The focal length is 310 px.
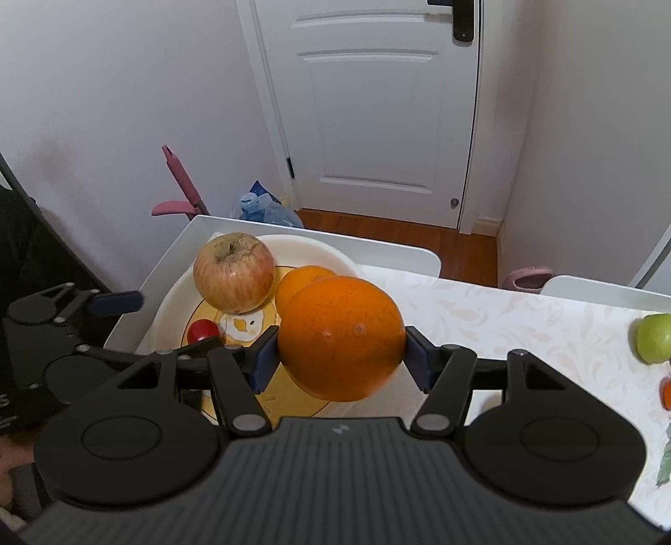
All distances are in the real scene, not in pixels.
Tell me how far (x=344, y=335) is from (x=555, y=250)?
700mm

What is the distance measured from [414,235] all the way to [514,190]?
1.612ft

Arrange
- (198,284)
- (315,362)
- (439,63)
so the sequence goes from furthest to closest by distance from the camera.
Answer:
(439,63), (198,284), (315,362)

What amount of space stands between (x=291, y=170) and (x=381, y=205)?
44.0cm

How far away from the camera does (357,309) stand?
11.9 cm

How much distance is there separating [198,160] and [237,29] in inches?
20.61

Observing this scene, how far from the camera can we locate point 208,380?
0.085 meters

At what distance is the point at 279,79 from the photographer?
40.96 inches

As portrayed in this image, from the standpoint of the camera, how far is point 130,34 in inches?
19.59

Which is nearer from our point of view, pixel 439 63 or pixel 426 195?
pixel 439 63

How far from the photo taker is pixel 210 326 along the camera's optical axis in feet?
0.816

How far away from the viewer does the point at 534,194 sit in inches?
31.47

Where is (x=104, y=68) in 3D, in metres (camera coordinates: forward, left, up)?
(0.475, 0.558, 0.454)

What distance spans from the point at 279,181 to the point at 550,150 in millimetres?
1135

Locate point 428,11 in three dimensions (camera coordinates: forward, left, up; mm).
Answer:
(700, -274, 757)

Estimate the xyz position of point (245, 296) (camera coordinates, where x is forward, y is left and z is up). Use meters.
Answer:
(0.243, 0.075, -0.030)

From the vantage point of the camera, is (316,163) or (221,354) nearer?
(221,354)

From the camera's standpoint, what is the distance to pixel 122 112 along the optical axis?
0.580 meters

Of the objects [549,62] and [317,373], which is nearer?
[317,373]

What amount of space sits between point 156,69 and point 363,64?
665 millimetres

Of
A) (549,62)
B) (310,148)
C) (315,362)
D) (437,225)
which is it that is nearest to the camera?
(315,362)

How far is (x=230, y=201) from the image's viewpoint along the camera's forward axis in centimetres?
111.3

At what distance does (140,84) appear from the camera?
600mm
